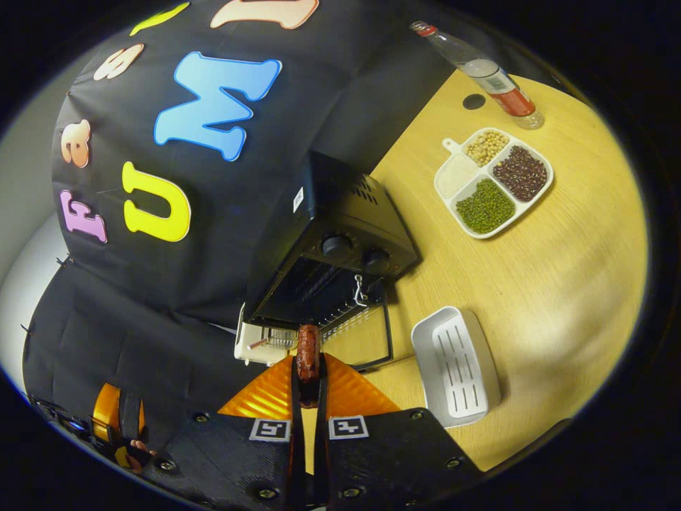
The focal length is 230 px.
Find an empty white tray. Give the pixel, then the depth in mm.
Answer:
(456,365), 206 mm

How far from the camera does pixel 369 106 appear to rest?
0.391m

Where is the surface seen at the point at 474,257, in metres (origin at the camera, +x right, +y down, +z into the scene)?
(0.167, 0.002, 0.246)

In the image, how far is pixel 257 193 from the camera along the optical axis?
55.5cm

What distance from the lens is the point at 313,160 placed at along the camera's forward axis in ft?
1.117

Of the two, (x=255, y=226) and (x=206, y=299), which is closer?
(x=255, y=226)

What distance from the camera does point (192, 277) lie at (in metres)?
0.762

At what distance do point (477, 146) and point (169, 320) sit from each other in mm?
1257

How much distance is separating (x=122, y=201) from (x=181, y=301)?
0.577 m

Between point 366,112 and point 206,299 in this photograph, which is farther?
point 206,299

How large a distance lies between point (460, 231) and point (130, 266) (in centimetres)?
113.3

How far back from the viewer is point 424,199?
1.148 feet

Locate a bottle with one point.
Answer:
(481, 71)

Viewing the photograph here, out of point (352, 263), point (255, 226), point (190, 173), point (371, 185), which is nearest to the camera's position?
point (352, 263)

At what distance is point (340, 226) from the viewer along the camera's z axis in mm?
252

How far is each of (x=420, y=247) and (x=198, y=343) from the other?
1.039m

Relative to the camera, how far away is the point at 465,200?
10.33 inches

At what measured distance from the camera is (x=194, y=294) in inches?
32.28

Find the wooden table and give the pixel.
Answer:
(530, 269)

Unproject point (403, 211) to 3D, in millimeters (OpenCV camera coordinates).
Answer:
(115, -90, 393)

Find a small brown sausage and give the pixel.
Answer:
(308, 353)
